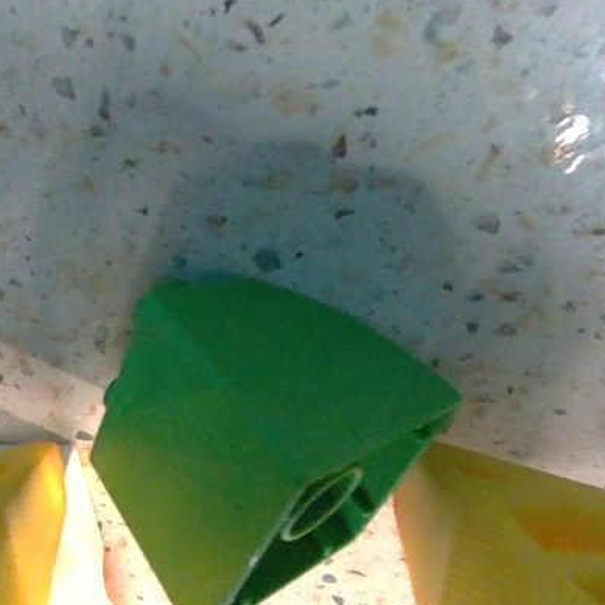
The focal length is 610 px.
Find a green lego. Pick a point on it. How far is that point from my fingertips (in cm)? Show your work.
Where the fingertips would meet: at (229, 473), depth: about 9.3 cm
Green lego: at (268, 420), depth: about 6.2 cm
Forward = object depth - fingertip depth = 6.2 - 9.3 = -3.1 cm
Right of the fingertips: about 0.4 cm
Down from the fingertips: about -1.7 cm
Straight-line distance = sqrt(forward^2 + right^2 + down^2) = sqrt((-3.1)^2 + 0.4^2 + (-1.7)^2) = 3.6 cm
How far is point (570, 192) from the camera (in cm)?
7.2
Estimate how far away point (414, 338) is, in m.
0.085
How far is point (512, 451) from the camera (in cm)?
9.2
